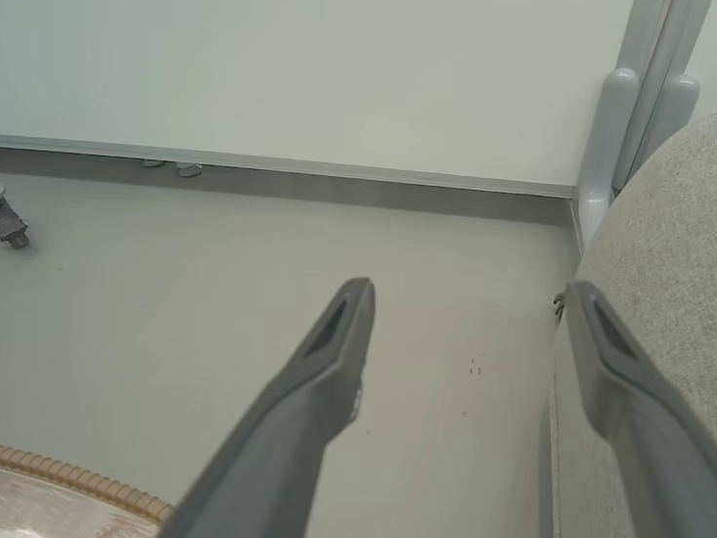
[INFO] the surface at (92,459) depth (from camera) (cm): 47.1
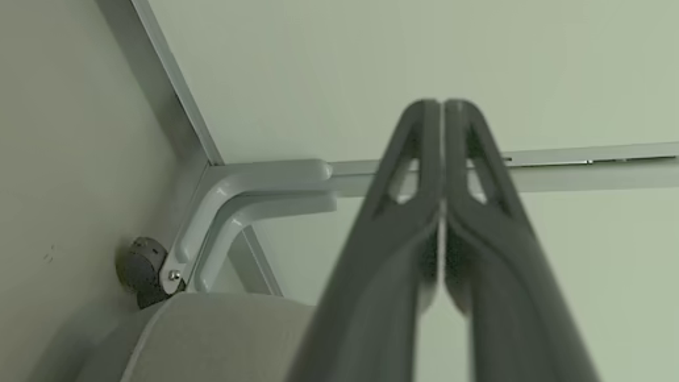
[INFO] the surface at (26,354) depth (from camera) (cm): 72.8
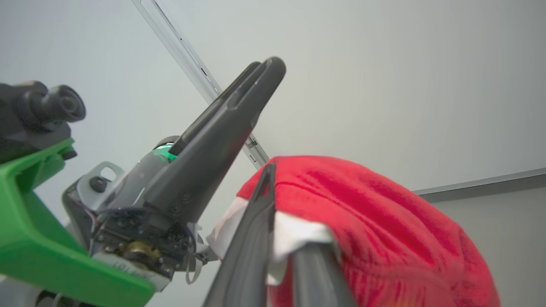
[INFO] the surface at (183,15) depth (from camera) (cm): 78.0
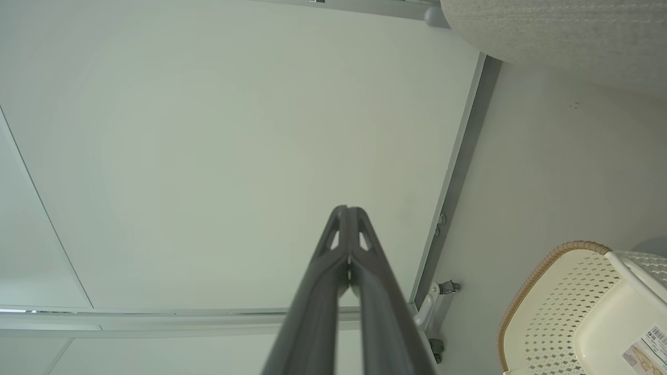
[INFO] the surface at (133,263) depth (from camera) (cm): 88.0
